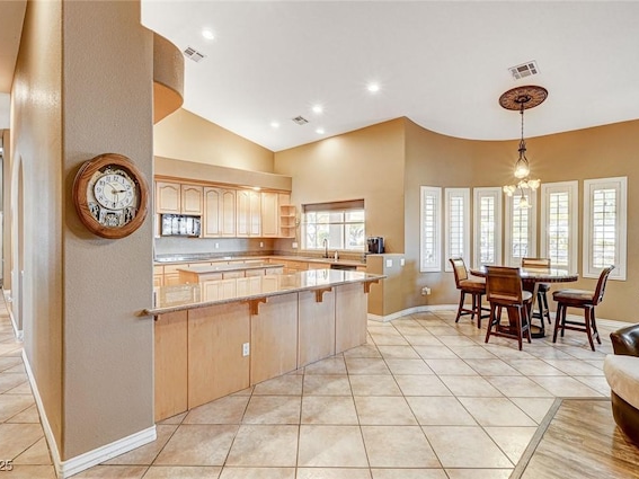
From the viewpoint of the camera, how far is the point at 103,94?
2.08 metres

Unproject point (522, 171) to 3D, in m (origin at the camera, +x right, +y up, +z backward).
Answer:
(2.72, 0.91, -4.63)

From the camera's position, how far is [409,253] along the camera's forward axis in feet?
19.5

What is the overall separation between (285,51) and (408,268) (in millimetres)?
3926

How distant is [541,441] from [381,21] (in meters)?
4.11

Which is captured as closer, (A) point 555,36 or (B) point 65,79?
(B) point 65,79

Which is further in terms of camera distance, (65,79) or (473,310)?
(473,310)

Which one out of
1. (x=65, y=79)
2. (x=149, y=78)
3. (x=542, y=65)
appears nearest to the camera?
(x=65, y=79)

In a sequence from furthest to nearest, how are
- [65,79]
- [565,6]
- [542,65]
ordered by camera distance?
1. [542,65]
2. [565,6]
3. [65,79]

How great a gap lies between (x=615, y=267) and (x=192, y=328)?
6163 mm

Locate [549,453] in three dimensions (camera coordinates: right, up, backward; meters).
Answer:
(1.52, -1.42, -2.28)

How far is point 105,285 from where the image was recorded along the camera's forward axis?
2.09m

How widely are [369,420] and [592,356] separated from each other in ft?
10.6

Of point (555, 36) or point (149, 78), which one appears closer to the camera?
point (149, 78)

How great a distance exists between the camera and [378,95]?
5.19 meters

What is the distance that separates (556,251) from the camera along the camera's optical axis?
5860 mm

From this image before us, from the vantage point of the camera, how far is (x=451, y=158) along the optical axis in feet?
21.0

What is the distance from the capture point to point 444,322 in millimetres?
5567

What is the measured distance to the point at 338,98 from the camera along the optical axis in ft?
17.7

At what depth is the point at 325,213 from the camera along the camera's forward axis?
7.18 m

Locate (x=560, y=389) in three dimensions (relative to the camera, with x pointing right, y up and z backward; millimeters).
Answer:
(2252, -1403, -3232)

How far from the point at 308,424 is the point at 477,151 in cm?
584

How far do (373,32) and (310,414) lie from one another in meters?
4.01
